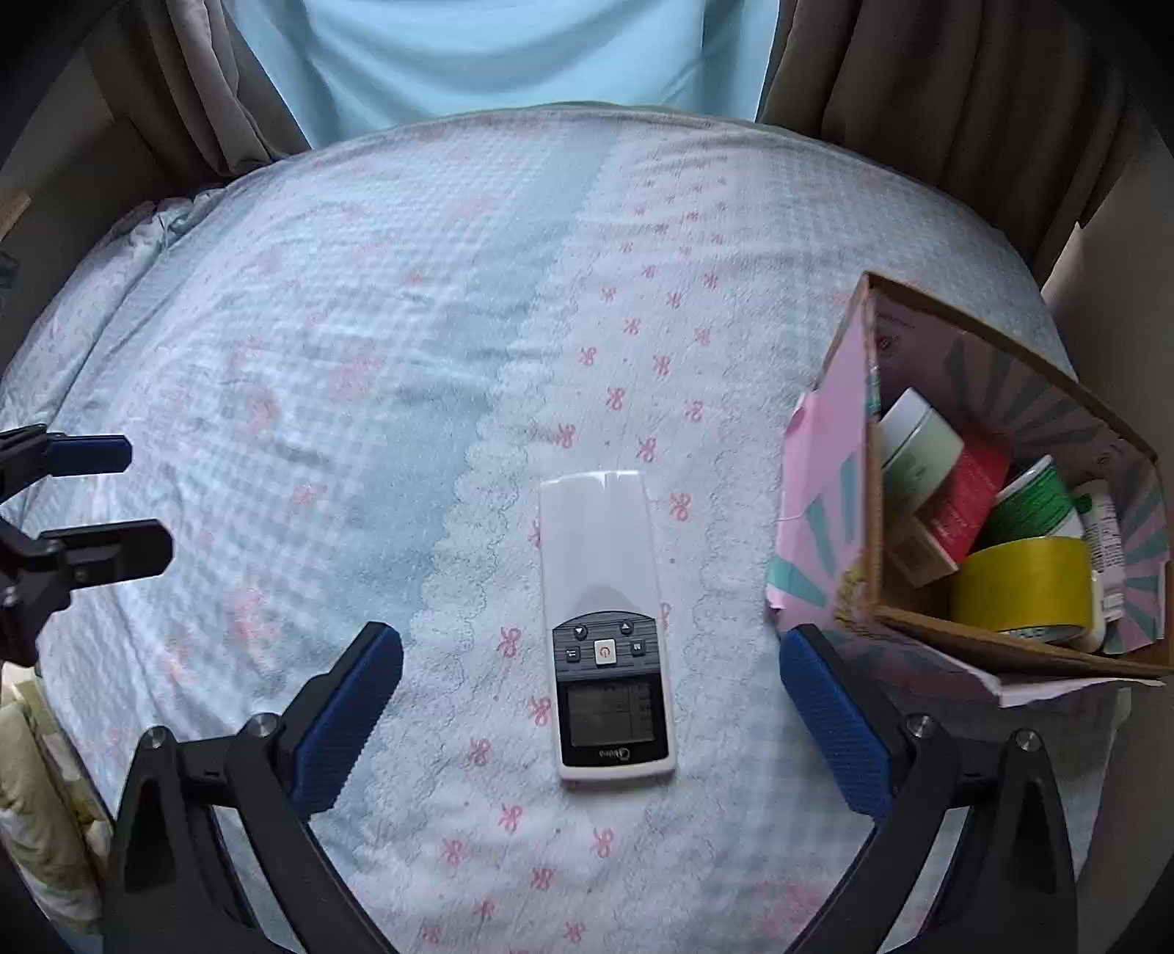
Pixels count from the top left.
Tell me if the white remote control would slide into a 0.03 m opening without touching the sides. no
